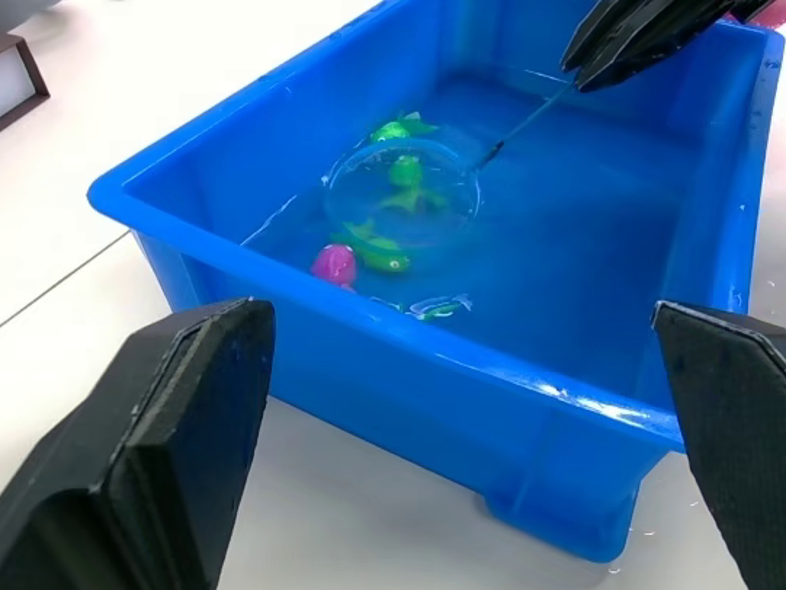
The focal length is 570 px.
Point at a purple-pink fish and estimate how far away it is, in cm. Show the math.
Position in the image: (336, 262)
Edges: (318, 255), (355, 271)
Apparent span = sqrt((355 - 318)**2 + (271 - 255)**2) = 40 px
Real span ~ 1.7 cm
Distance = focal length * real span / apparent span = 570 * 1.7 / 40 = 24.2 cm
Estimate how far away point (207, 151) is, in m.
0.210
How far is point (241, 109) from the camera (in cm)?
21.7
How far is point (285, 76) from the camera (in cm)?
23.3
